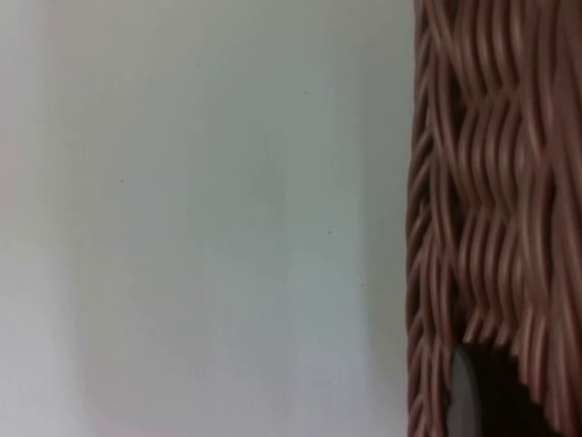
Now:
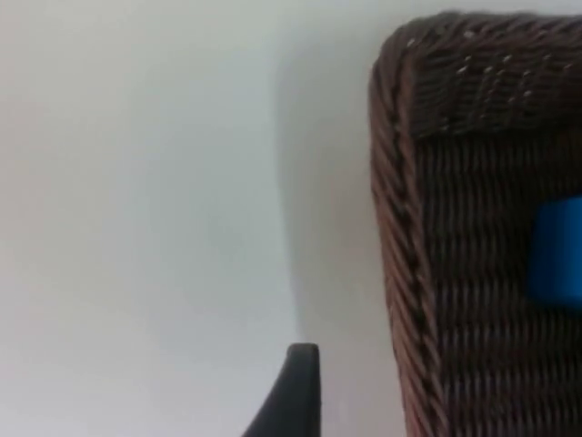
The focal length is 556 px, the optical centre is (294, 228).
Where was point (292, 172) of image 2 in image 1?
out of view
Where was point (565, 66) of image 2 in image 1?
out of view
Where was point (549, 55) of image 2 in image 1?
out of view
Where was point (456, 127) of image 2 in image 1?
out of view
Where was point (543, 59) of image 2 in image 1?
out of view
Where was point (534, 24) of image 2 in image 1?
out of view
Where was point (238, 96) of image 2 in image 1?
out of view
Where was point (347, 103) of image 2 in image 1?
out of view
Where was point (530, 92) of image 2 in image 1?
out of view
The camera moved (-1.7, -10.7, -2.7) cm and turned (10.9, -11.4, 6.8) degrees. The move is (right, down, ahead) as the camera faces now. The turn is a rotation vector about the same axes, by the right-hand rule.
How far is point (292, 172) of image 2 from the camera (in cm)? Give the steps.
Match in image 1: out of view, so can't triangulate
Estimated depth: about 28.5 cm
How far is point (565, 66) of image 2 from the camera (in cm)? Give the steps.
Match in image 1: out of view, so can't triangulate
Estimated depth: about 26.3 cm
